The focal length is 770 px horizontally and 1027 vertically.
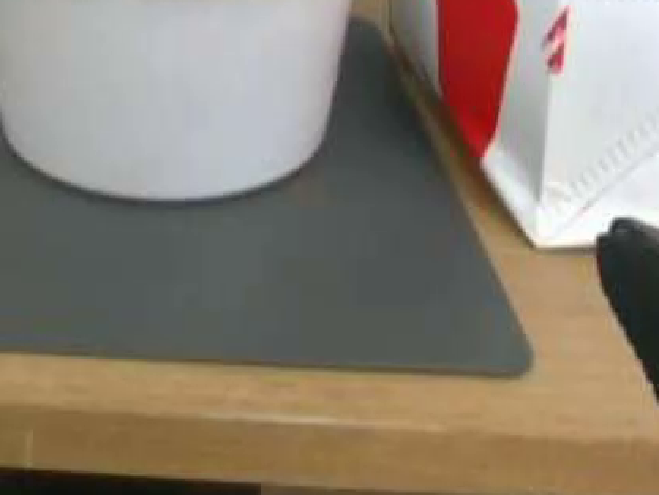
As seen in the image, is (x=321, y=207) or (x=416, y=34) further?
(x=416, y=34)

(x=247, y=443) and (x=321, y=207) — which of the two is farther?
(x=321, y=207)

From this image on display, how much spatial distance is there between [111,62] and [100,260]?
0.220 ft

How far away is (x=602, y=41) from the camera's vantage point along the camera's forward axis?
1.173 feet

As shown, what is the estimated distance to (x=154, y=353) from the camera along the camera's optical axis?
28.6 cm

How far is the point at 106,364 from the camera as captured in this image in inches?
11.03

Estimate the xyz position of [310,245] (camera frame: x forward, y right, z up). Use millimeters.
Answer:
(362, -10, 1)

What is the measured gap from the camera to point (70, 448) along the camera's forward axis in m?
0.266

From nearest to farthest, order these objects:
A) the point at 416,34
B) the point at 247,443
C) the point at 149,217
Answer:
the point at 247,443 < the point at 149,217 < the point at 416,34

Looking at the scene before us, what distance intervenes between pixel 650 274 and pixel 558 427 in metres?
0.173

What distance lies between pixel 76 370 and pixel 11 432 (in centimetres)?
2.8

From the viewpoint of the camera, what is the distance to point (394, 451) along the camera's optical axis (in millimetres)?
276

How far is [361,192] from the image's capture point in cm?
40.9

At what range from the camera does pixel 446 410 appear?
282 millimetres

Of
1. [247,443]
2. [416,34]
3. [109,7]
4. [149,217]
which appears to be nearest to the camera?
[247,443]

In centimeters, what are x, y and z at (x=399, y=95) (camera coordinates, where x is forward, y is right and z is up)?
(53.1, 4.6, 7.8)

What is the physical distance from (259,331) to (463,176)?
17.7 centimetres

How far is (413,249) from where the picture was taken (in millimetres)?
370

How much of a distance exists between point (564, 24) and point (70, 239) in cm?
23.5

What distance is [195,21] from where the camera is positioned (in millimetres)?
327

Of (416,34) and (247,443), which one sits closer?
(247,443)

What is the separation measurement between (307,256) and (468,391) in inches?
3.62

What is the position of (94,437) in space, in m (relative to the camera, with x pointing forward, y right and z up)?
(0.266, -0.083, -0.050)
